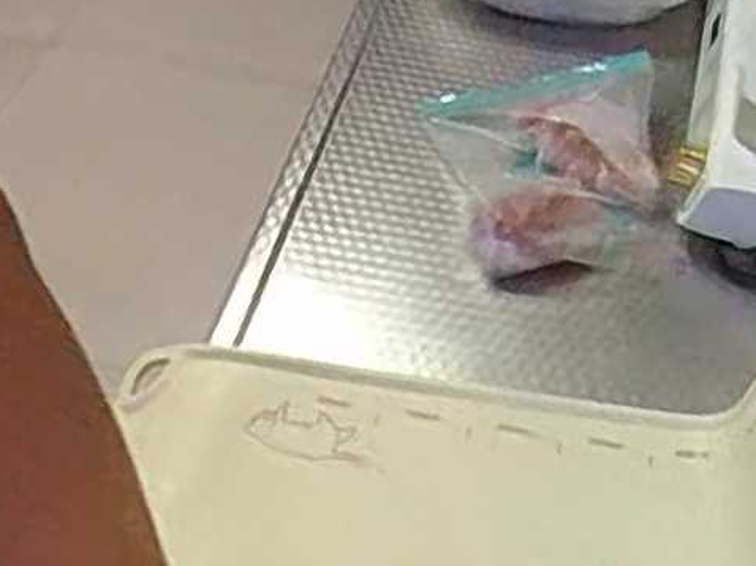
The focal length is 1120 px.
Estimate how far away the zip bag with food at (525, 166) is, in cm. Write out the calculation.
Opposite edges: (421, 121), (654, 69)
True span ≈ 15.4 cm
Span in pixels = √((654 − 421)² + (121 − 69)²) = 239 px
Depth = focal length × true span ÷ span in pixels = 1120 × 15.4 ÷ 239 = 72.2 cm
